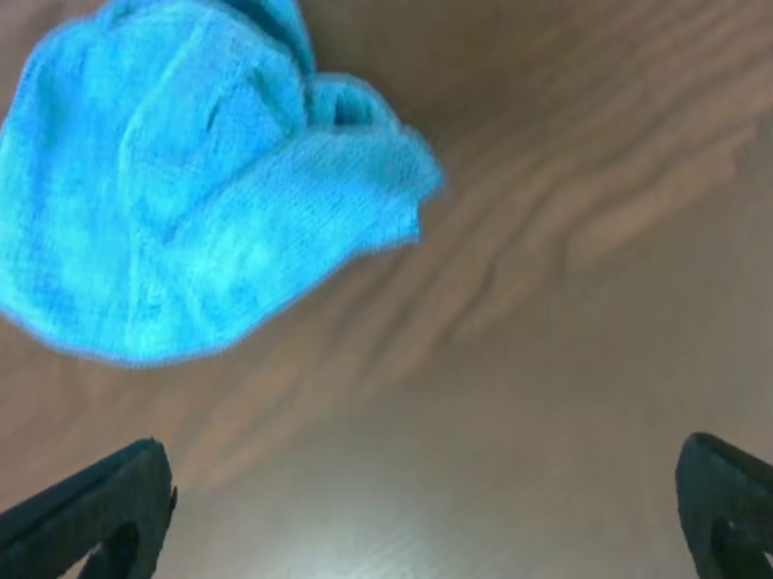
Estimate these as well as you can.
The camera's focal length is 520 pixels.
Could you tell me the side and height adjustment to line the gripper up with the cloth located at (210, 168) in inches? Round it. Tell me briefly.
That's 4 inches left and 1 inch up.
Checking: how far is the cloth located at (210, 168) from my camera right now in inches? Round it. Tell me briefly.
Estimated at 10 inches.
